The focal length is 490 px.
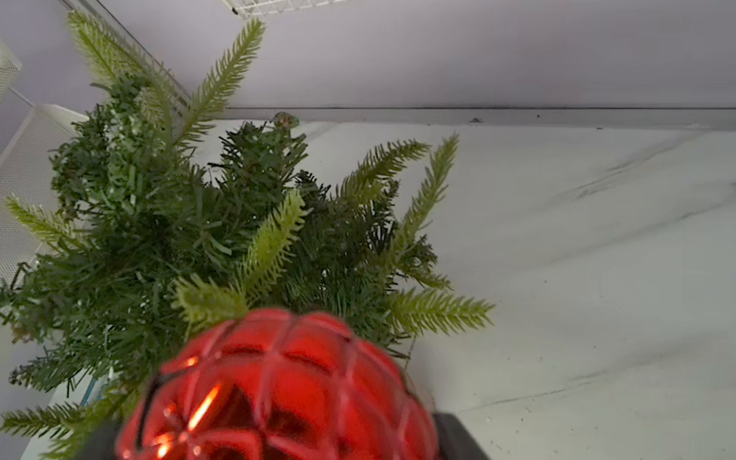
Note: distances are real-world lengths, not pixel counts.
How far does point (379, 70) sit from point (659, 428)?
40.9cm

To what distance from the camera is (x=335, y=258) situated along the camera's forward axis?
27.9cm

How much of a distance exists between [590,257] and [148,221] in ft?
1.313

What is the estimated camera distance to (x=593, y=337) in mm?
455

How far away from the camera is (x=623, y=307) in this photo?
17.96 inches

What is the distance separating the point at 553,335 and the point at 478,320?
22.5 cm

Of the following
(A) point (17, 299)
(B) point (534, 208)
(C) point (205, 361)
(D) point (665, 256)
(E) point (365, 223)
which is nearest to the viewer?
(C) point (205, 361)

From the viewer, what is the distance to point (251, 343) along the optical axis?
0.077 metres

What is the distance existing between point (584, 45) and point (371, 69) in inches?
9.09

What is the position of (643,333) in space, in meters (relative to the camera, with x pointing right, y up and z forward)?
(0.205, -0.070, 0.443)

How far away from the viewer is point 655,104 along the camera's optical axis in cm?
52.6

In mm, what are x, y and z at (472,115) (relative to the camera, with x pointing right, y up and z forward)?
(117, 127, 603)

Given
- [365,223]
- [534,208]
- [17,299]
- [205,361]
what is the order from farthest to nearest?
[534,208] → [365,223] → [17,299] → [205,361]

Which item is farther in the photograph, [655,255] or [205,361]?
[655,255]

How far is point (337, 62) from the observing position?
24.34 inches

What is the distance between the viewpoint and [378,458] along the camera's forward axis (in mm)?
72

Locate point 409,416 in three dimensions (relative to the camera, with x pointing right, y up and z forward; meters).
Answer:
(0.005, -0.025, 0.079)

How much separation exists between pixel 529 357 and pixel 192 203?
0.352 meters

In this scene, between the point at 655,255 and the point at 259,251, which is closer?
the point at 259,251

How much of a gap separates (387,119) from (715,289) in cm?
36.0

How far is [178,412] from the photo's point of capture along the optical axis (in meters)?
0.070

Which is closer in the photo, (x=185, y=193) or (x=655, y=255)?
(x=185, y=193)

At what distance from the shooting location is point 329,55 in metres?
0.611
